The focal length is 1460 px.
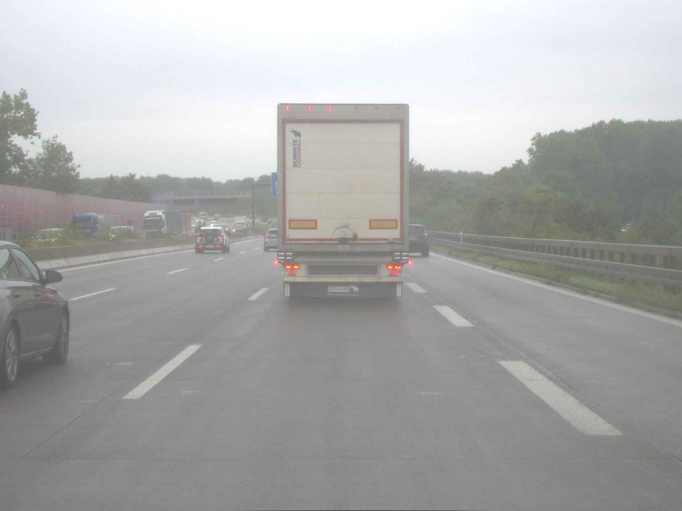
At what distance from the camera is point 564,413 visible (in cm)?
1213

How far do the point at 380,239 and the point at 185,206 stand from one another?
3.75m

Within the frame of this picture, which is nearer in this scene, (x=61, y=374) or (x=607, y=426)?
(x=607, y=426)

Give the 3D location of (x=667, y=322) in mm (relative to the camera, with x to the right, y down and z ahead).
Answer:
(5285, 1084, 23599)

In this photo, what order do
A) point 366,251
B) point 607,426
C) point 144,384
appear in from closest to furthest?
1. point 607,426
2. point 144,384
3. point 366,251

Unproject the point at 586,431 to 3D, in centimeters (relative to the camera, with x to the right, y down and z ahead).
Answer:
(187, 134, 1114)

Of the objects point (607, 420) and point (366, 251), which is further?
point (366, 251)

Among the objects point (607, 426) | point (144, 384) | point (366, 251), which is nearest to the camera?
point (607, 426)

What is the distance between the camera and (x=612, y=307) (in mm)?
27935

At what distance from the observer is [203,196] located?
1088 inches

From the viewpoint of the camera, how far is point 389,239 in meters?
27.8

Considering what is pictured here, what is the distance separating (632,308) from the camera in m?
27.8

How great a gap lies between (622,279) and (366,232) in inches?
380

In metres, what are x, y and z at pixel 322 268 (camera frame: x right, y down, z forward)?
(-0.36, 0.25, 27.77)

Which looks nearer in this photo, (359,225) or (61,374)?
(61,374)

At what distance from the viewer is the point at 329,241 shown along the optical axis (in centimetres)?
2781

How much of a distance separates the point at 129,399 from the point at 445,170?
15.2 m

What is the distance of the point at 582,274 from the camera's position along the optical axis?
125 feet

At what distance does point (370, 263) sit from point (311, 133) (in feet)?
8.86

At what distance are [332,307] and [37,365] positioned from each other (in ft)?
44.6

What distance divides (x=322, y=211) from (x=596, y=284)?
9.86 meters

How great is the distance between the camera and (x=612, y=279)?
3564 cm

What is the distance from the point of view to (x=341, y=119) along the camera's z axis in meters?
27.7
